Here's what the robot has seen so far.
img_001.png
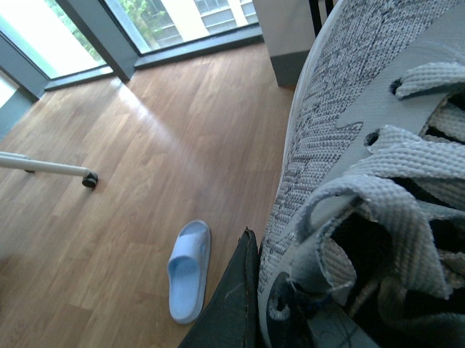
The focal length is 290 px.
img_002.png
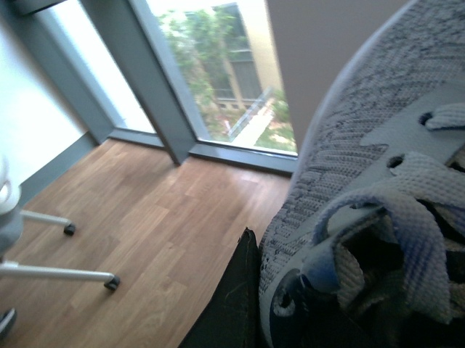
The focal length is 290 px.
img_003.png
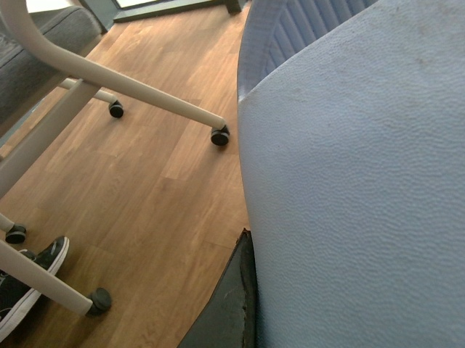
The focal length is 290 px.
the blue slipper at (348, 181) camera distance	59 millimeters
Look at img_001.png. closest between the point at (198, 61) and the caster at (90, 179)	The caster at (90, 179)
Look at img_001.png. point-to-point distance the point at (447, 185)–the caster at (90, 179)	1103 millimeters
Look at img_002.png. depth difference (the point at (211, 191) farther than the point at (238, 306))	1280 millimeters
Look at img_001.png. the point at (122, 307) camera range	689 millimeters
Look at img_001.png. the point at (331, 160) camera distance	77 millimeters
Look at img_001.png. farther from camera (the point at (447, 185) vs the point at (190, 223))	The point at (190, 223)
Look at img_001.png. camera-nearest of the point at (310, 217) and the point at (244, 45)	The point at (310, 217)
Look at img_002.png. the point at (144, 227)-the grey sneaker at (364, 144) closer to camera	The grey sneaker at (364, 144)
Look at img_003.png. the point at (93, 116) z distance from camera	1121 millimeters
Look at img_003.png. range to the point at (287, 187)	66 millimeters
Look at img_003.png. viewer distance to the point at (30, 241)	860 millimeters
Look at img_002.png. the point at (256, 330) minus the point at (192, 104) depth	-1366 millimeters
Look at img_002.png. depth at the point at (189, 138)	1548 millimeters
